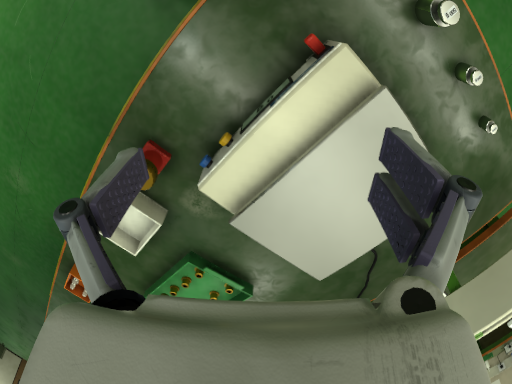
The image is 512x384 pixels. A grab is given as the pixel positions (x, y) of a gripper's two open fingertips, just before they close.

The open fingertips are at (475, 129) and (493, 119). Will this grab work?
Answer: Yes

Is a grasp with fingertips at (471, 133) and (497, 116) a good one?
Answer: Yes

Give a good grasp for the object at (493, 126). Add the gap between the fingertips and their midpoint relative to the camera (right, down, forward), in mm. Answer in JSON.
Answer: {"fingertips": [[479, 134], [489, 111]], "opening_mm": 45, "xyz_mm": [392, -118, 322]}

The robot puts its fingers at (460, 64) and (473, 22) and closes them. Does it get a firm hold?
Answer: No

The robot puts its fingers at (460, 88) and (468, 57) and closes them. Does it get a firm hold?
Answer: Yes

